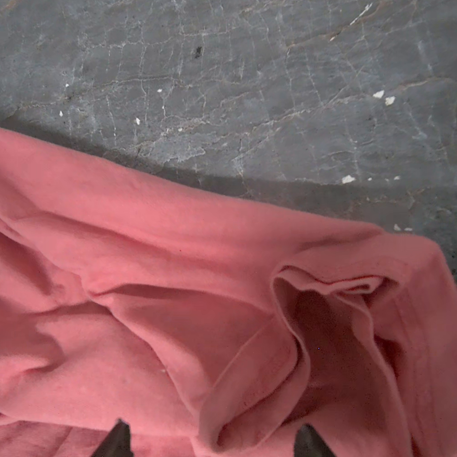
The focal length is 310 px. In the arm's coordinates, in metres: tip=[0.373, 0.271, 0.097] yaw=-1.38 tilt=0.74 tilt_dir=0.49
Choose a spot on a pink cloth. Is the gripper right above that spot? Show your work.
Pink cloth: pixel (67, 293)
Where the gripper would land: (251, 391)
Offset right in the picture ~ -0.119 m
Offset up in the picture ~ 0.057 m
Picture right, in the arm's axes = (cos(yaw), sin(yaw)) = (cos(-1.38), sin(-1.38)) = (0.190, -0.982)
Picture up, in the arm's axes = (-sin(yaw), cos(yaw)) = (0.982, 0.190)
Move = offset right * picture right + offset up * picture up = -0.119 * (0.190, -0.982) + 0.057 * (0.982, 0.190) = (0.033, 0.128) m
Goal = tip + move = (0.373, 0.271) + (0.033, 0.128) = (0.406, 0.399) m
Distance to move = sqrt(0.033**2 + 0.128**2) = 0.132 m
Lined up (within 0.02 m)? 0.132 >= 0.02, so no
